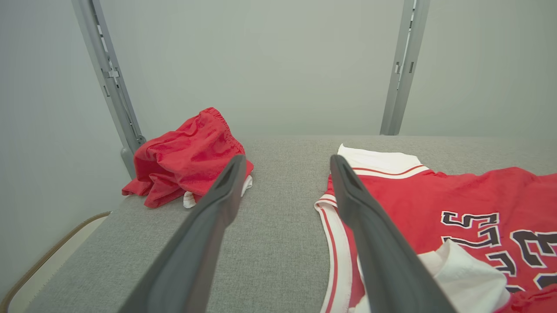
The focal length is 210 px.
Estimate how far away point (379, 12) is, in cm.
62.2
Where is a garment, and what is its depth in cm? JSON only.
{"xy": [182, 159], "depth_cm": 28.2}
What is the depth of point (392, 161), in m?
0.36
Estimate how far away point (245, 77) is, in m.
0.73
